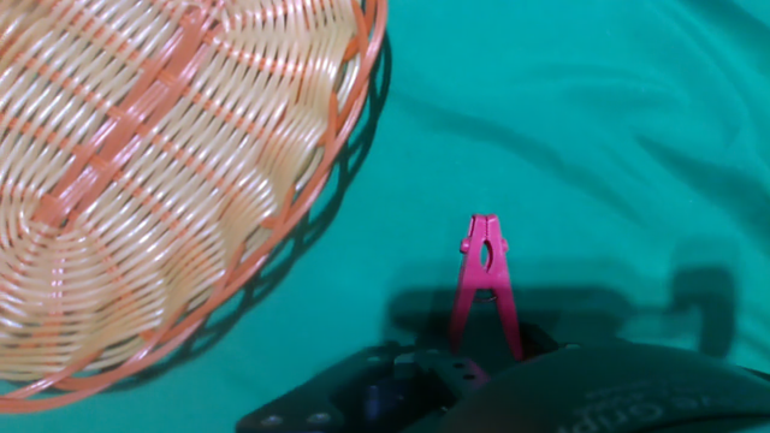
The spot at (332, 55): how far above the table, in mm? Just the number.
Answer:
22
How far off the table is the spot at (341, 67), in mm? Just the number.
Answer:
25
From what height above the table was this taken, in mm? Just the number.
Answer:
208
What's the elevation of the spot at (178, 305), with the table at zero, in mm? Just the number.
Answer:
27
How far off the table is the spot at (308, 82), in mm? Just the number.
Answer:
15
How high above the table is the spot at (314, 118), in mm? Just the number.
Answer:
22
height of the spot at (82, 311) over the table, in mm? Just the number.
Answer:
15
